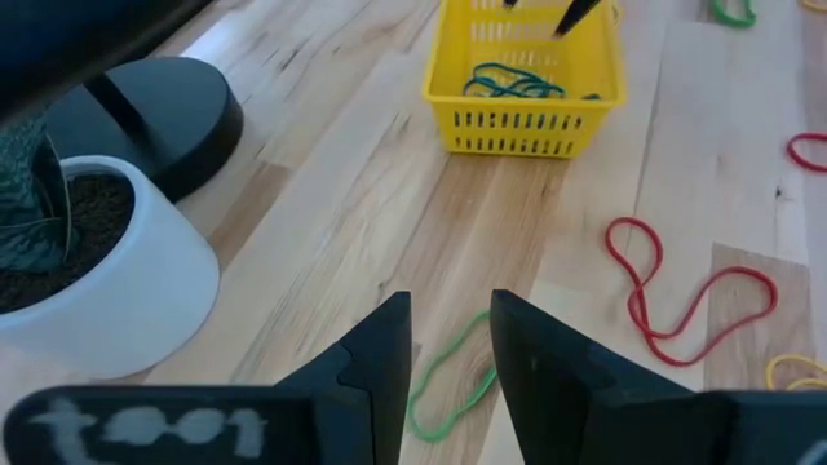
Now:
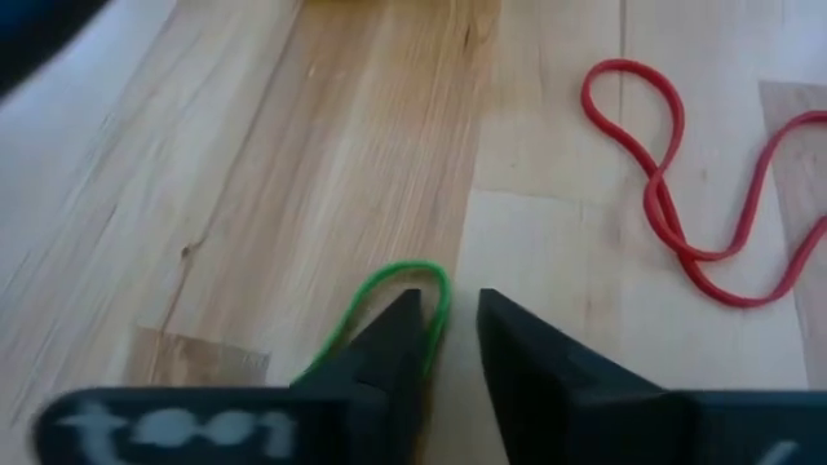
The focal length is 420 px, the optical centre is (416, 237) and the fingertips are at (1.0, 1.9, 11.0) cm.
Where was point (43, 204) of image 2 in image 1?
[306, 249]
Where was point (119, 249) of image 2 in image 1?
[346, 279]
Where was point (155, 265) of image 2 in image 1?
[364, 290]
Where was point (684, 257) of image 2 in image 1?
[646, 334]
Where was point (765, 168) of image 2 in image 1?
[704, 291]
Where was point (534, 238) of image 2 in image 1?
[566, 310]
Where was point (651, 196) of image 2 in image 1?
[634, 298]
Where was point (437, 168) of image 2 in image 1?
[518, 263]
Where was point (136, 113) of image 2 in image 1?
[355, 205]
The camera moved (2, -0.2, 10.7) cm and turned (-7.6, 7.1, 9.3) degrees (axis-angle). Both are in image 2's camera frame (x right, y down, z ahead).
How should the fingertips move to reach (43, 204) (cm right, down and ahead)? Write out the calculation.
Same point in image 1: (306, 249)
Lens distortion: small
Corrected for the turn = (306, 249) rotated by (7.6, -7.1, -9.3) degrees = (247, 215)
Parallax in x = 247 − 43 = 204 px
Pixels from centre = 247 − 416 = -169 px
Depth = (focal length × move right − pixels from centre × move ahead) / parallax = (420 × 2 − (-169) × 10.7) / 204 = (840 − (-1808.3)) / 204 = 2648.3 / 204 = 13.0 cm
Right of the camera ≈ -11.7 cm
Down from the camera ≈ -1.0 cm
From the fingertips = (right, down, depth) − fingertips = (-11.7, -1.0, 13.0) − (1.0, 1.9, 11.0) = (-12.7, -2.9, 2.0) cm
Would closing now pinch that exact spot? no
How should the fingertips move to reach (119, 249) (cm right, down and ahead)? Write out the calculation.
Same point in image 1: (346, 279)
Lens distortion: small
Corrected for the turn = (346, 279) rotated by (7.6, -7.1, -9.3) degrees = (295, 239)
Parallax in x = 295 − 119 = 176 px
Pixels from centre = 295 − 416 = -121 px
Depth = (focal length × move right − pixels from centre × move ahead) / parallax = (420 × 2 − (-121) × 10.7) / 176 = (840 − (-1294.7)) / 176 = 2134.7 / 176 = 12.1 cm
Right of the camera ≈ -8.7 cm
Down from the camera ≈ 0.4 cm
From the fingertips = (right, down, depth) − fingertips = (-8.7, 0.4, 12.1) − (1.0, 1.9, 11.0) = (-9.7, -1.5, 1.1) cm
Would closing now pinch that exact spot? no
